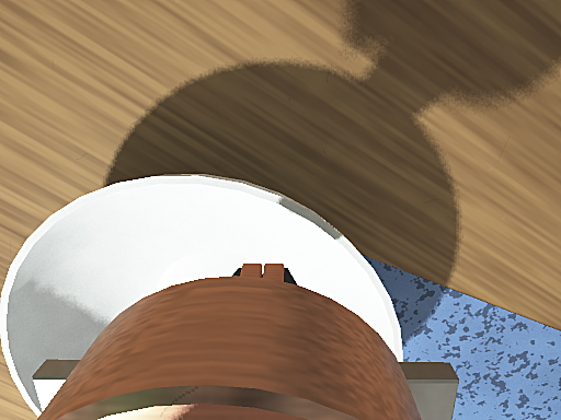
### How far back from the lens is the spot at (450, 170), in mm? Roughly is fine.
176

### How much distance lies between the bowl located at (164, 251) and the spot at (544, 18), point to point, in mm? Roughly is fine.
194

### How far from the camera would you say the bowl located at (164, 251) is, in mm? Roughly is fine.
191

### How far does the spot at (469, 418) lie from the point of view of this shot, in mm? Roughly is fine.
229

